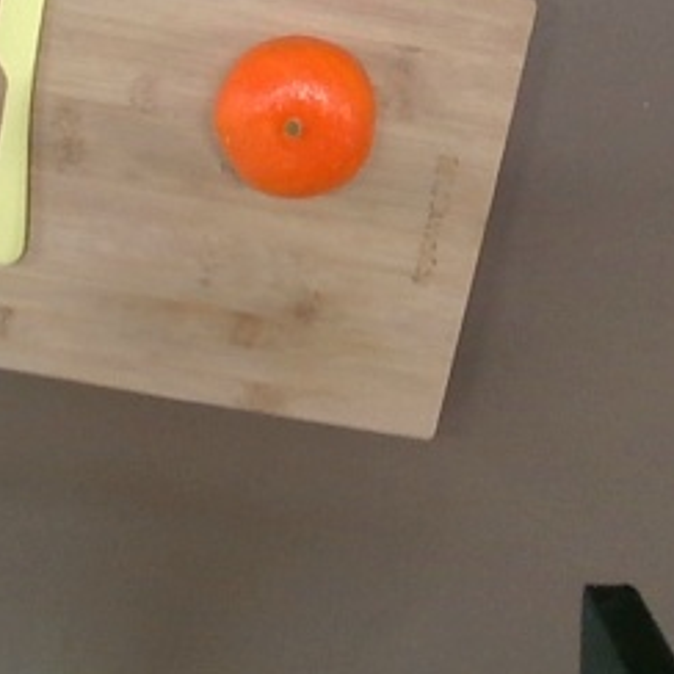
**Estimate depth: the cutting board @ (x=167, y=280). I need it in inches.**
roughly 21.6 inches

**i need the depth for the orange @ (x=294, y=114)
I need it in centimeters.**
roughly 46.6 centimeters

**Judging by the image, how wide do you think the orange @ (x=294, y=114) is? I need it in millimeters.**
roughly 70 millimeters

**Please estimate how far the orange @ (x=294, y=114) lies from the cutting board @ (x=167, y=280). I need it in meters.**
roughly 0.132 meters

